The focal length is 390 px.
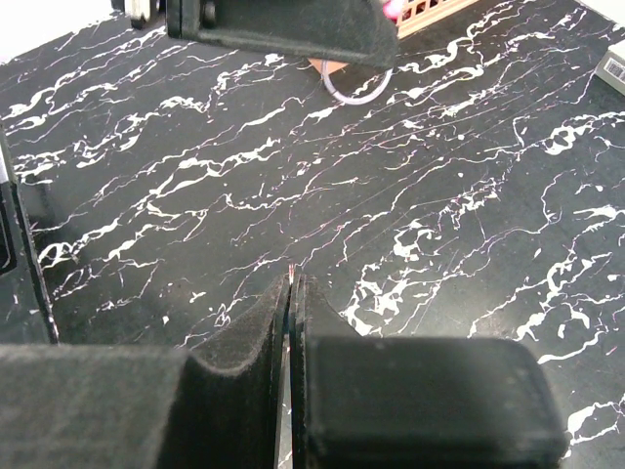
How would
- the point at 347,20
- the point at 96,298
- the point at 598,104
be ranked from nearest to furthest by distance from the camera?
the point at 347,20 → the point at 96,298 → the point at 598,104

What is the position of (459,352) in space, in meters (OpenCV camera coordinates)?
(0.013, 0.010, 0.034)

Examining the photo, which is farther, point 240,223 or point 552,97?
point 552,97

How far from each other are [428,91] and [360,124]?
0.090 metres

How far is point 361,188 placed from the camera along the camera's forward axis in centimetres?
39.1

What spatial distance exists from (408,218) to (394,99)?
0.158m

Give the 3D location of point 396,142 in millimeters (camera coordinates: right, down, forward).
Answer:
(90, -103, 411)

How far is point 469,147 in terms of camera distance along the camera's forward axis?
397 millimetres

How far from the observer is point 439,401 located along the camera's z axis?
0.031m

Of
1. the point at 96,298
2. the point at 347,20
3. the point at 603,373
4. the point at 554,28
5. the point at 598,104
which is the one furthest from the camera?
the point at 554,28

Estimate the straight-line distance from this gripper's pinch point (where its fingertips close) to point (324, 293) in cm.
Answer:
19.9

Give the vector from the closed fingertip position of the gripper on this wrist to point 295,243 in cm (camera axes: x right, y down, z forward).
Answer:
(-0.9, -1.1, 22.2)

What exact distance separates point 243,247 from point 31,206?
264 millimetres

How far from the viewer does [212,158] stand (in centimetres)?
43.2

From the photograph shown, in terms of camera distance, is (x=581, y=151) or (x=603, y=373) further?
(x=581, y=151)

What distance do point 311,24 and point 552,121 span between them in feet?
1.199

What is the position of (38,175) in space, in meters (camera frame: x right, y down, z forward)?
(-0.328, -0.075, 0.454)

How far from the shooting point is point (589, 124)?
393 mm

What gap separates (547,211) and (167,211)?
37.6 centimetres

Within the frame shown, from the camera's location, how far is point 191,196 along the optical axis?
411 millimetres

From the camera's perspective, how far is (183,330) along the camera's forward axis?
34.5 centimetres

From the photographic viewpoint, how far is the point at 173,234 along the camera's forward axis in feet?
1.286

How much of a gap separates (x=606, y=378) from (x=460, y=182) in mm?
201

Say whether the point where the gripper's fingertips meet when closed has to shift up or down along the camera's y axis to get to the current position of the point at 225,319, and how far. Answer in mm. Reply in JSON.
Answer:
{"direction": "down", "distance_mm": 57}

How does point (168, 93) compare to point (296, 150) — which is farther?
point (168, 93)

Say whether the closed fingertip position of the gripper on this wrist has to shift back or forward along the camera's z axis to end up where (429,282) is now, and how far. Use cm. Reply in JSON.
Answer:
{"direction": "forward", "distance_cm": 18.8}

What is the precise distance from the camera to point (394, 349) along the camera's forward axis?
0.111 feet
